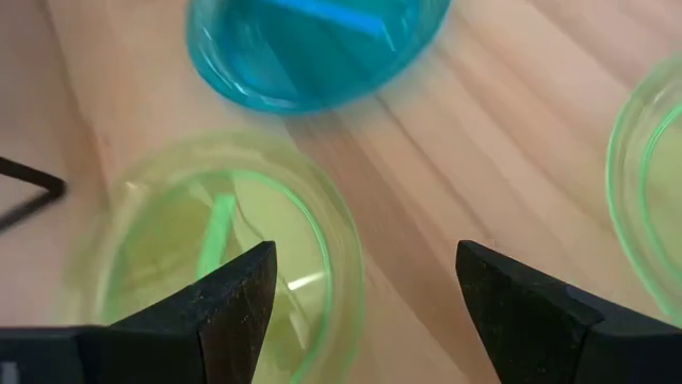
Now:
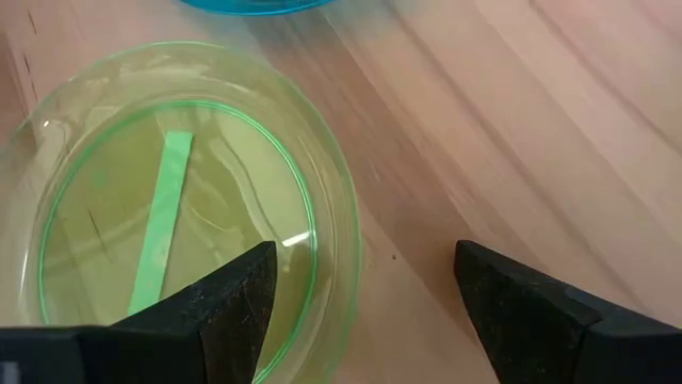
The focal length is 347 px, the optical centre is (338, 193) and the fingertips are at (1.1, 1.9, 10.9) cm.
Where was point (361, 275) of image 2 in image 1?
[365, 305]
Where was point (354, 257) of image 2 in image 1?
[358, 292]
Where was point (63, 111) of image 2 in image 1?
[143, 175]
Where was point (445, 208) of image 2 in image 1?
[429, 258]
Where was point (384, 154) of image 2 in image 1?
[382, 214]
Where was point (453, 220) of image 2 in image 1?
[436, 267]
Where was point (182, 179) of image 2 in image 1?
[226, 227]
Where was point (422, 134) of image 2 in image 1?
[410, 200]
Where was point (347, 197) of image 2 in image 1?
[353, 244]
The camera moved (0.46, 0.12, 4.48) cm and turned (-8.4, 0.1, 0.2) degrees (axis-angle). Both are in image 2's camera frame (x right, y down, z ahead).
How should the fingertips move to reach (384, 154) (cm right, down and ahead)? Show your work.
Match in image 1: (382, 214)
Lens distortion: small
With the camera's turn undone = (382, 214) rotated by (8.4, -0.1, -0.2) degrees = (381, 163)
Disparity in y = 163 − 154 = 9 px, too small to triangulate
Depth by eye ≈ 11.9 cm
Right of the camera = (x − centre x) × depth / focal length = (384 − 338) × 11.9 / 347 = 1.6 cm
Down from the camera = (y − centre y) × depth / focal length = (154 − 193) × 11.9 / 347 = -1.3 cm
From the fingertips = (right, down, depth) − fingertips = (1.6, -1.3, 11.9) − (1.1, 1.9, 10.9) = (0.5, -3.2, 1.0) cm
Is that point where the fingertips would close? no
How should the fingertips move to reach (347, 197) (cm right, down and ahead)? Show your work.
Match in image 1: (353, 244)
Lens distortion: small
With the camera's turn undone = (353, 244) rotated by (8.4, -0.1, -0.2) degrees = (352, 193)
Disparity in x = 352 − 347 = 5 px, too small to triangulate
Depth by eye ≈ 11.9 cm
Right of the camera = (x − centre x) × depth / focal length = (347 − 338) × 11.9 / 347 = 0.3 cm
Down from the camera = (y − centre y) × depth / focal length = (197 − 193) × 11.9 / 347 = 0.1 cm
From the fingertips = (right, down, depth) − fingertips = (0.3, 0.1, 11.9) − (1.1, 1.9, 10.9) = (-0.8, -1.8, 1.0) cm
Is that point where the fingertips would close? no
